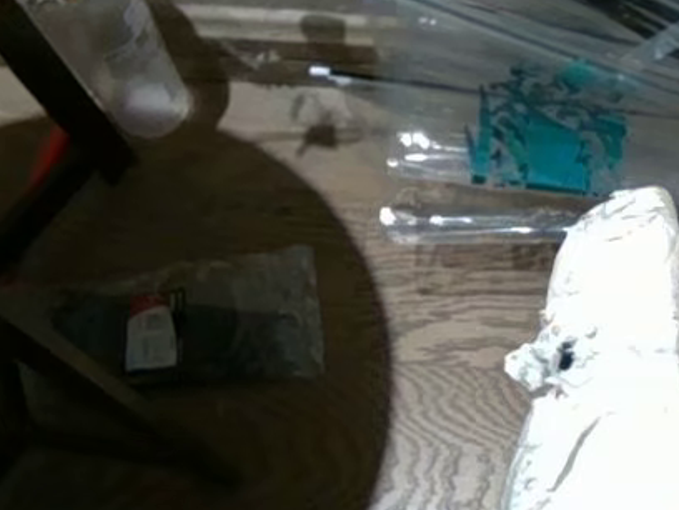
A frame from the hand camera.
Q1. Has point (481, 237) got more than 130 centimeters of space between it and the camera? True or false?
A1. false

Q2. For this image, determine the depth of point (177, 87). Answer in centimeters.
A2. Estimated at 96.2 centimeters.

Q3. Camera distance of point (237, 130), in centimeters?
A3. It's about 95.4 centimeters away.

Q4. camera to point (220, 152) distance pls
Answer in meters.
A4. Estimated at 0.948 meters.

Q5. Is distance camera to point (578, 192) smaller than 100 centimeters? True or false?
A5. true

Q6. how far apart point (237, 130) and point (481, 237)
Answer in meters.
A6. The distance is about 0.257 meters.

